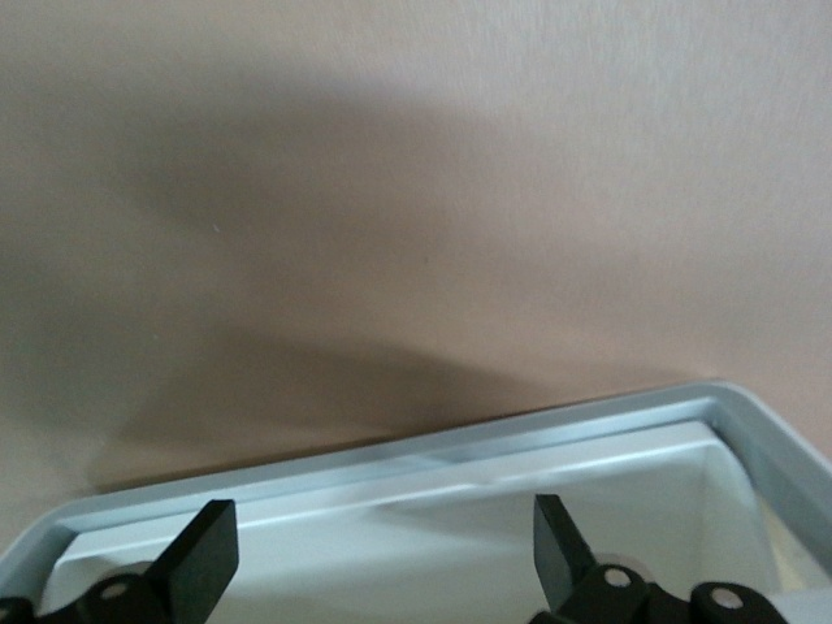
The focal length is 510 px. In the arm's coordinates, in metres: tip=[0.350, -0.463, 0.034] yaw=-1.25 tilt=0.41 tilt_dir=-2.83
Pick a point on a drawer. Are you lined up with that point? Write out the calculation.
Drawer: at (391, 458)
Going straight down, the gripper lands at: (392, 447)
Offset right in the image ≈ -0.001 m
Offset up in the image ≈ -0.003 m
Image right, in the arm's axes = (cos(yaw), sin(yaw)) = (cos(-1.25), sin(-1.25)) = (0.315, -0.949)
Image up, in the arm's axes = (-sin(yaw), cos(yaw)) = (0.949, 0.315)
Move = offset right × image right + offset up × image up = -0.001 × (0.315, -0.949) + (-0.003) × (0.949, 0.315) = (-0.003, 0.000) m
New position = tip + move = (0.350, -0.463) + (-0.003, 0.000) = (0.347, -0.463) m
Length of the move = √((-0.003)² + 0.000²) = 0.003 m
Lined up (within 0.02 m)? 0.003 < 0.02, so yes
